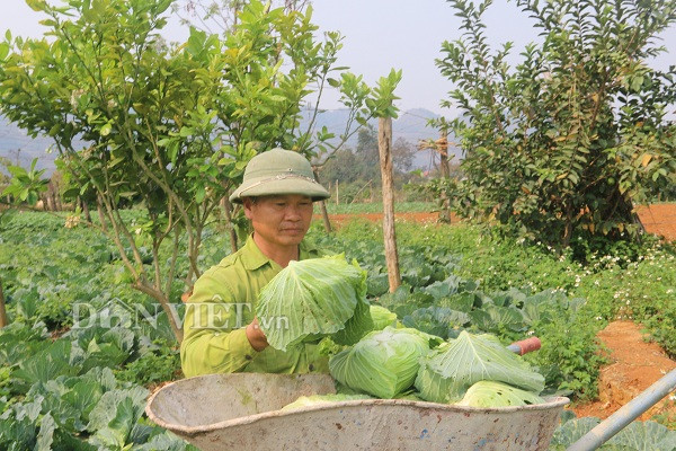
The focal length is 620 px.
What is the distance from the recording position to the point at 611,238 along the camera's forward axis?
9.46 m

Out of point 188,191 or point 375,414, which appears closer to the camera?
point 375,414

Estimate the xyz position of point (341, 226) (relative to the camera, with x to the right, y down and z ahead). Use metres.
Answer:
(0.12, 0.02, 18.73)

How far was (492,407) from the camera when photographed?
4.61 ft

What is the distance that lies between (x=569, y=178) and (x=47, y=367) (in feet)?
21.7

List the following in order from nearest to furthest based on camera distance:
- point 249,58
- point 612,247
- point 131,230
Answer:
point 249,58 < point 131,230 < point 612,247

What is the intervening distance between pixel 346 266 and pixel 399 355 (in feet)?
0.98

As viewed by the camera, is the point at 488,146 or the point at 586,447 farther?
the point at 488,146

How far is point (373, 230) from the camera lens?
16.7m

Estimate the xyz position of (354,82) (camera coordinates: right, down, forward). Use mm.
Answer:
(116, -1013, 4434)

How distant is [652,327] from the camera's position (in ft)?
19.1

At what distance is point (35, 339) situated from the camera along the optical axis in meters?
6.29

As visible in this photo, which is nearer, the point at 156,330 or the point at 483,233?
the point at 156,330

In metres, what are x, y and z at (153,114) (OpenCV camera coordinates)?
(-1.24, -0.75, 4.20)

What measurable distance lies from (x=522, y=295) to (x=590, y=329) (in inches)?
75.6

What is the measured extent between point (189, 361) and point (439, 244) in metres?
10.2

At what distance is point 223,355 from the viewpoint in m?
2.00

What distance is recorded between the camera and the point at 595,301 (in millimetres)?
6801

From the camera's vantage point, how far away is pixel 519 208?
8812 millimetres

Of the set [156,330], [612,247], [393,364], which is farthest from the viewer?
[612,247]

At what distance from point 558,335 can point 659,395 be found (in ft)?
9.81

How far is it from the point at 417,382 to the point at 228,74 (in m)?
2.95

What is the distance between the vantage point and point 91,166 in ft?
14.6
